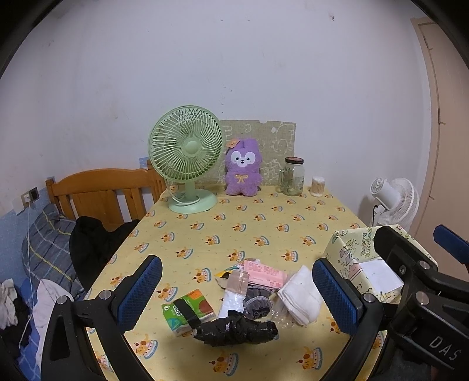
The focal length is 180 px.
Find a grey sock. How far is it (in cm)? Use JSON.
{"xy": [258, 305], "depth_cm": 22.5}
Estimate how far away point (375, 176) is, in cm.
75.1
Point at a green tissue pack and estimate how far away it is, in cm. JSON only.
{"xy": [188, 310], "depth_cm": 22.5}
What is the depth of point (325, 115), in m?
0.640
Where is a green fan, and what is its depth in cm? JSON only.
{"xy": [186, 157], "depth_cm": 43.9}
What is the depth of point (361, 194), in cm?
79.5
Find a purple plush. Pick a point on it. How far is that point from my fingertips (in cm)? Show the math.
Where the fingertips would meet: pixel (236, 251), depth ≈ 13.1 cm
Purple plush: pixel (243, 168), depth ≈ 63.8 cm
Forward = object depth - fingertip depth = 63.8 - 13.1 = 50.7 cm
Right of the fingertips ≈ 2.4 cm
Down from the fingertips ≈ -16.4 cm
Distance = √(forward² + right² + down²) = √(50.7² + 2.4² + (-16.4)²) = 53.3 cm
